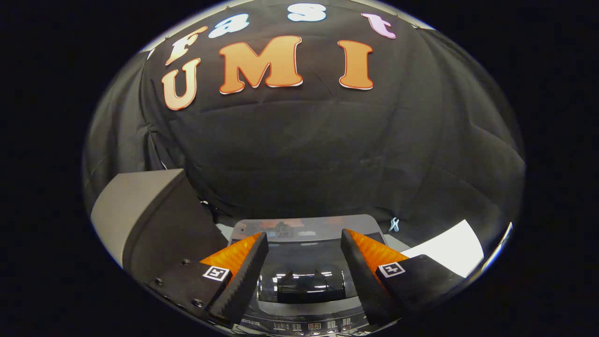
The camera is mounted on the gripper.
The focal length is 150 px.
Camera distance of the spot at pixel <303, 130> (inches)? Roughly 25.3 in
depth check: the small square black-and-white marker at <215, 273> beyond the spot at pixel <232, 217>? No
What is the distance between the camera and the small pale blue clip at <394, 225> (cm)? Roughly 100.8 cm
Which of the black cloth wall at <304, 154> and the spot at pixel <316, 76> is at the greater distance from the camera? The black cloth wall at <304, 154>
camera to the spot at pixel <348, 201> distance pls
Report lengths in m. Roughly 0.925 m
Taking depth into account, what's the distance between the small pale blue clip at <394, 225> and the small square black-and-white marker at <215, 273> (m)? Roughly 1.284 m
